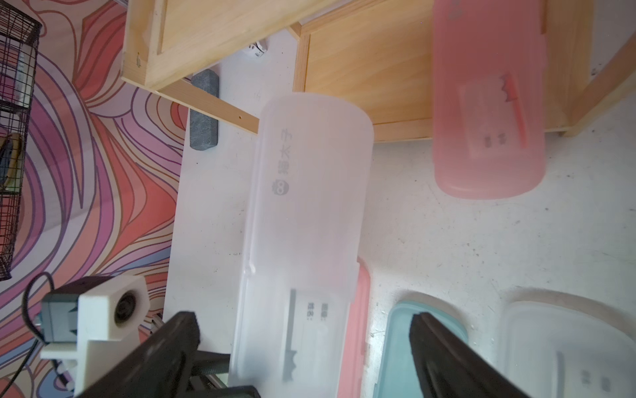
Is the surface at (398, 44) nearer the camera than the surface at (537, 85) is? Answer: No
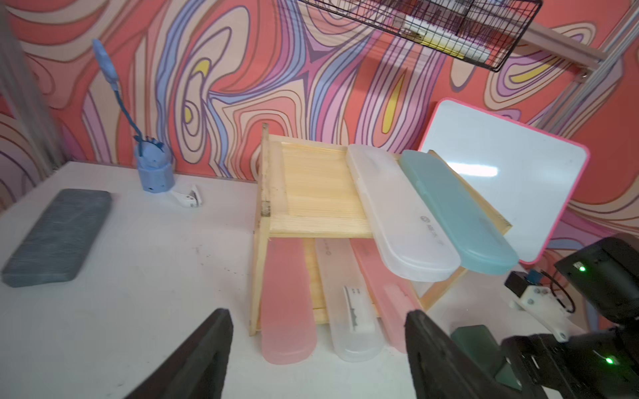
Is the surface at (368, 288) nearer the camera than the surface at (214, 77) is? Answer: Yes
